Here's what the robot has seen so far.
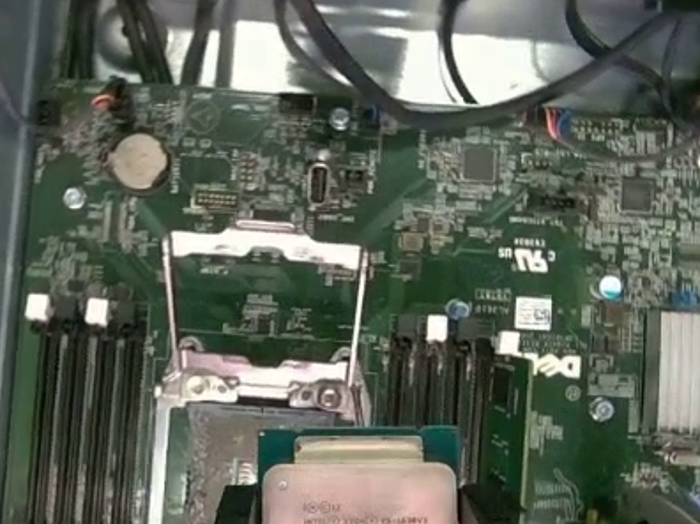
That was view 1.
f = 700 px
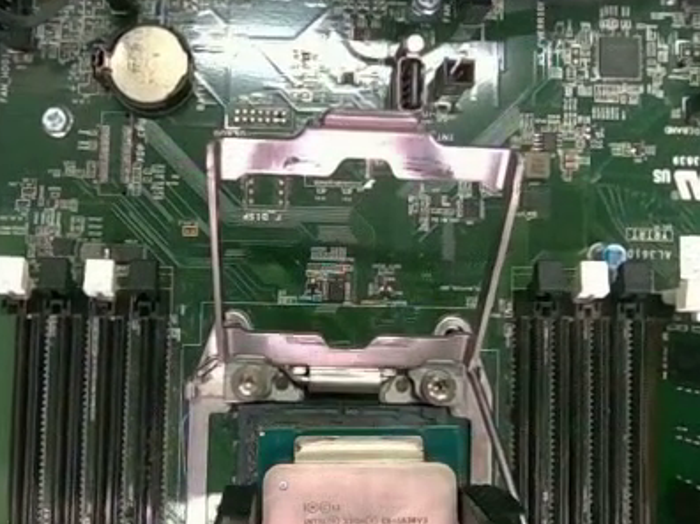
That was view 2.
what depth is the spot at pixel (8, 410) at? ~17.0 centimeters
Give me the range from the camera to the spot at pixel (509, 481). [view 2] ~17.8 centimeters
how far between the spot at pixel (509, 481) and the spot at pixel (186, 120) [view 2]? ~12.2 centimeters
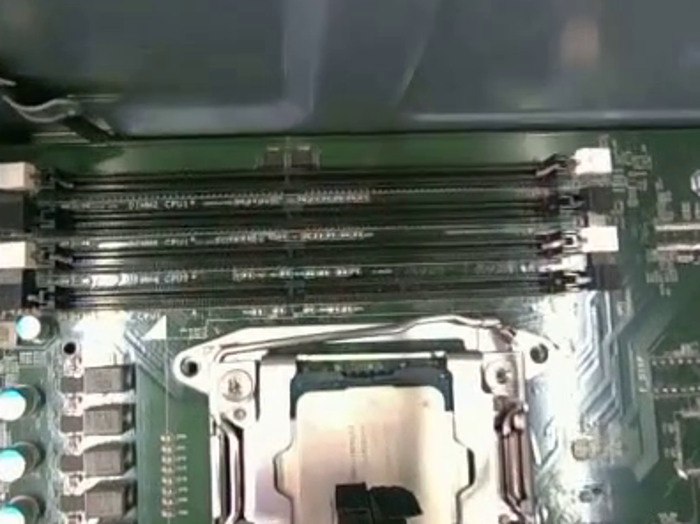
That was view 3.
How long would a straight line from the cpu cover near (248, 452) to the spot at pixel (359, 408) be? ~3.1 centimeters
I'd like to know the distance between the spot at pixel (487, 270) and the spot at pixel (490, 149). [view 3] ~3.4 centimeters
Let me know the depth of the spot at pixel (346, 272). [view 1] ~25.5 centimeters
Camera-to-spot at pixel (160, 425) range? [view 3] ~18.3 centimeters
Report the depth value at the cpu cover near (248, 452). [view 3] ~18.0 centimeters
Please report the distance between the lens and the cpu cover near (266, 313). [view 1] ~25.2 centimeters
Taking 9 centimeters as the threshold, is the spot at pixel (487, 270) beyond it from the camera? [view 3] yes
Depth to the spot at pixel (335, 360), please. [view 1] ~25.2 centimeters
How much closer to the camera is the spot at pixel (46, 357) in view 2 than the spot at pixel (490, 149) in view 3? 2.8 centimeters
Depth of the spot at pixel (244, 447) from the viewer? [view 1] ~24.5 centimeters
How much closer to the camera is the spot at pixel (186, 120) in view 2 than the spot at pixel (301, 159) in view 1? 7.8 centimeters
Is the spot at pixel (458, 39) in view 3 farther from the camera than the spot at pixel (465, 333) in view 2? no
